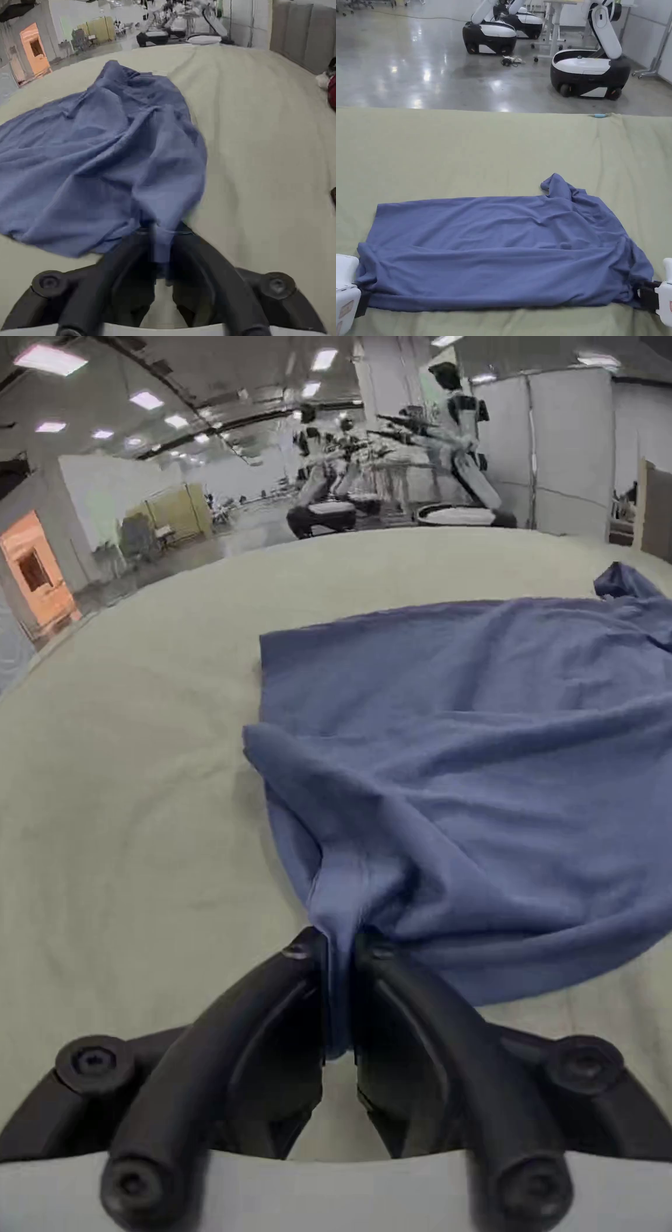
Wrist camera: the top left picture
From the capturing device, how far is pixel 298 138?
0.557 ft

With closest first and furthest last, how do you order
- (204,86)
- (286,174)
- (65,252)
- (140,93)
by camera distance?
(65,252), (286,174), (140,93), (204,86)

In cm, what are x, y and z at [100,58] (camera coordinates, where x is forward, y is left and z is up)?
(62.5, 35.7, 57.5)

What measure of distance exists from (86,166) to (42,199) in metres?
0.063

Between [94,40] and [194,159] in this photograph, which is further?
[94,40]

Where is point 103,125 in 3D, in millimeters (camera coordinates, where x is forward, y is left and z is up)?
(168, 76, 50)

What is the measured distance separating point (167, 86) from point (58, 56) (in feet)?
24.525

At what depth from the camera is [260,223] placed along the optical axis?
0.380 feet

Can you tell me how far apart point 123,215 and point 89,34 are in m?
8.125

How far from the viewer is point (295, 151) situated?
0.516ft

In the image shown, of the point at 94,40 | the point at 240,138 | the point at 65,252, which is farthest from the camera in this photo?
the point at 94,40

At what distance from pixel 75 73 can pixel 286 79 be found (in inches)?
30.54

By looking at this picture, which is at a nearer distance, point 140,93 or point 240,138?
point 240,138

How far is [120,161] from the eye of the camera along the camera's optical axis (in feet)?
0.440

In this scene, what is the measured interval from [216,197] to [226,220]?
2.3 cm

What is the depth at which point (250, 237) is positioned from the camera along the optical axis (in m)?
0.111

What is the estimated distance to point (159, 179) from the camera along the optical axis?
0.381 feet

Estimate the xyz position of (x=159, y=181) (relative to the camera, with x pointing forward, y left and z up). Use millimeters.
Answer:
(115, 6, -10)

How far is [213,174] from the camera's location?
151mm

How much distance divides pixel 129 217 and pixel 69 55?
745.1cm

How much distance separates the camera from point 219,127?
0.633 feet

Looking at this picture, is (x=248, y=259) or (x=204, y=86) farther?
(x=204, y=86)

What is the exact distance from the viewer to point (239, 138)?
17.9 centimetres
